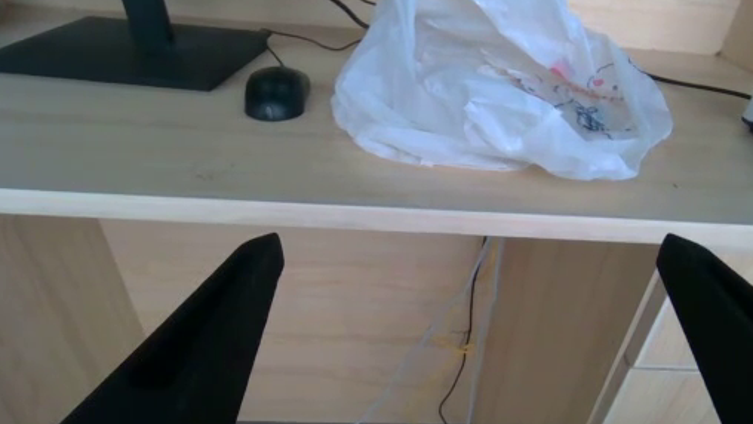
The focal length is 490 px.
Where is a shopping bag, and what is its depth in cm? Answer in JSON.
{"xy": [500, 82], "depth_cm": 30.8}
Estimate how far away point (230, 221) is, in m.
0.313
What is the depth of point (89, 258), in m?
0.839
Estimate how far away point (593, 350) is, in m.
0.480
